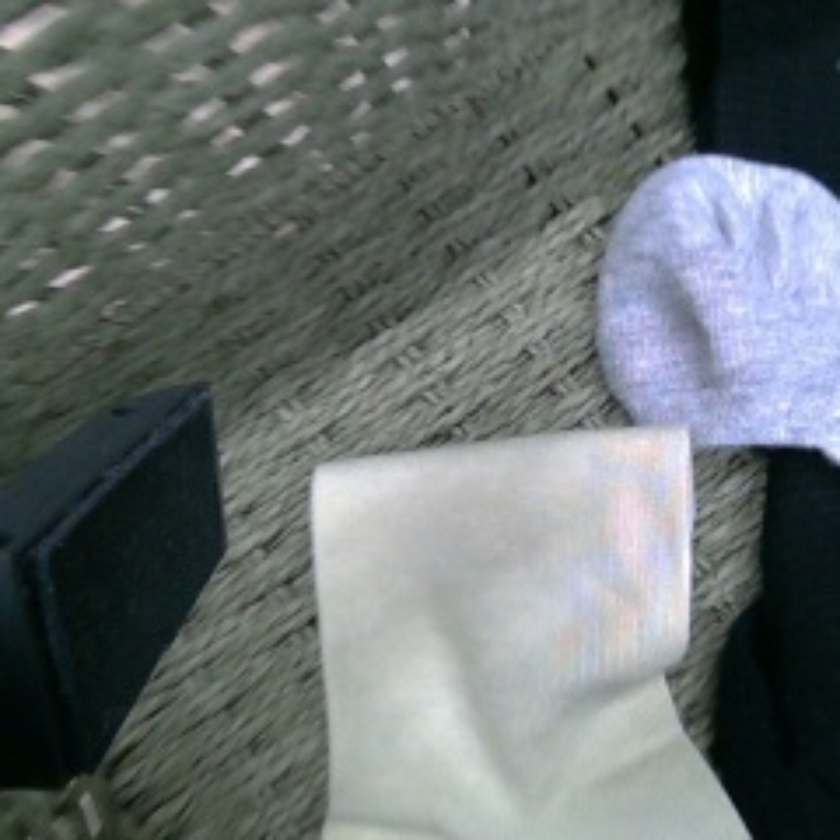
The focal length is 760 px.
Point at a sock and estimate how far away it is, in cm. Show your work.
Location: (502, 551)
Opposite edges: (322, 650), (686, 634)
Size in the image = sqrt((686 - 322)^2 + (650 - 634)^2) = 364 px
True size ≈ 7.4 cm
Distance from the camera = focal length * true size / size in the image = 760 * 7.4 / 364 = 15.5 cm
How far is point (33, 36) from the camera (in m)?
0.102
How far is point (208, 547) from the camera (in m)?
0.094
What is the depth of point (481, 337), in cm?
17.9
